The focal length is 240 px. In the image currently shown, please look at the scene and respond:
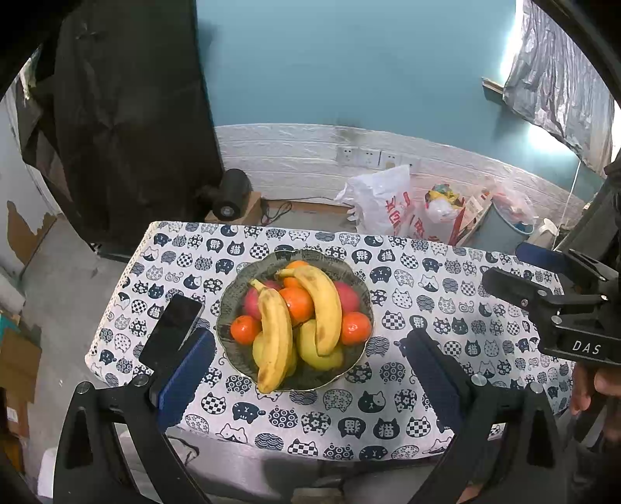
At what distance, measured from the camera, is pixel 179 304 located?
15.93 inches

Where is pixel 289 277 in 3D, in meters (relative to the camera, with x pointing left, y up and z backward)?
(0.031, -0.025, -0.374)

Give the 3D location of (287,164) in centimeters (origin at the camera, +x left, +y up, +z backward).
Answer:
(8.7, 40.4, -93.1)

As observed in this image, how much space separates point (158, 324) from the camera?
371 mm

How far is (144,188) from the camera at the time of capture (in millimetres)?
545

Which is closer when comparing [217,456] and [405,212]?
[217,456]

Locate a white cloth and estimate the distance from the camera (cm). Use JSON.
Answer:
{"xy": [392, 271], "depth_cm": 41.6}

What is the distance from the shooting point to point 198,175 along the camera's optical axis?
2.613ft

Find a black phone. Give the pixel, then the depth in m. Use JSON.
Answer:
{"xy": [172, 329], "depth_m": 0.368}

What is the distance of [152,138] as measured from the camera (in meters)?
0.507

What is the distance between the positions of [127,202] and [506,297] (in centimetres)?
80.8

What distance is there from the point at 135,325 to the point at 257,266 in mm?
278

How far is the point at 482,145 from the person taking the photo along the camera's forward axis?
0.673 m

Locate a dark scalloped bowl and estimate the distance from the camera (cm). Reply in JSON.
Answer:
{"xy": [233, 306], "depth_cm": 38.2}

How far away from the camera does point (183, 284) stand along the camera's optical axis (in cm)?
43.8

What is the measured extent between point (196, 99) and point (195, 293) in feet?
2.280

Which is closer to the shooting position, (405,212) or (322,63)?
(322,63)

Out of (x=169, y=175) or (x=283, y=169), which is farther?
(x=283, y=169)

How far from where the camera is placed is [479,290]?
0.412 meters

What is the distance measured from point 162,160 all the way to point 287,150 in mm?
484
